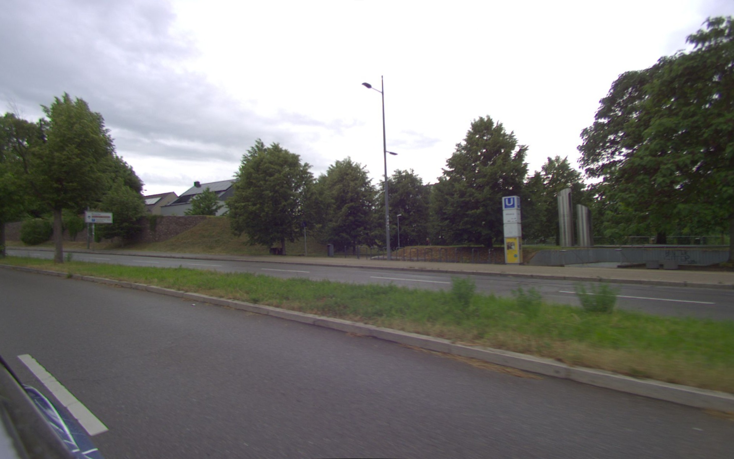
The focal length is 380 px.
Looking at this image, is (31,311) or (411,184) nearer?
(31,311)

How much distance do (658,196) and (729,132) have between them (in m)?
4.99

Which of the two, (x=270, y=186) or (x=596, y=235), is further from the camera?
(x=596, y=235)

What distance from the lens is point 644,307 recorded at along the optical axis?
5724 millimetres

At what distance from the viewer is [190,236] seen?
123 feet

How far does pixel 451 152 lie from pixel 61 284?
826 inches

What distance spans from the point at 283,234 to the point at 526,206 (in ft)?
55.1

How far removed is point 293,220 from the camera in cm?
2866

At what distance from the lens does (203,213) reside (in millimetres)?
45103

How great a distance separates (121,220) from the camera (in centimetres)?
4010

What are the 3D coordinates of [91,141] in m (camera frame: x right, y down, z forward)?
(-12.04, -3.76, 17.06)

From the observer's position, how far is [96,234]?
128 feet

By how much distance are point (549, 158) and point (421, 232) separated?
14.3 m

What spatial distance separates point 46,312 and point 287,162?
2188 cm

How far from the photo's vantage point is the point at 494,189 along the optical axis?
77.1 feet

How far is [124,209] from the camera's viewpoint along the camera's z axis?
39342 millimetres

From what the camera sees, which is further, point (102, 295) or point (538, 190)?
point (538, 190)

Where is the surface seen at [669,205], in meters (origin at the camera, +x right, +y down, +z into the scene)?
(15.30, -1.08, 18.93)

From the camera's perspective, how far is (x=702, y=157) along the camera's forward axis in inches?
597

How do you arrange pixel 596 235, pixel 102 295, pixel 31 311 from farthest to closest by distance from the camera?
pixel 596 235
pixel 102 295
pixel 31 311

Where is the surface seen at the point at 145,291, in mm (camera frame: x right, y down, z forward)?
(-5719, 1615, 10080)

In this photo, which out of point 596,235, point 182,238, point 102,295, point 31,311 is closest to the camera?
point 31,311

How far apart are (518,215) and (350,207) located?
1569cm
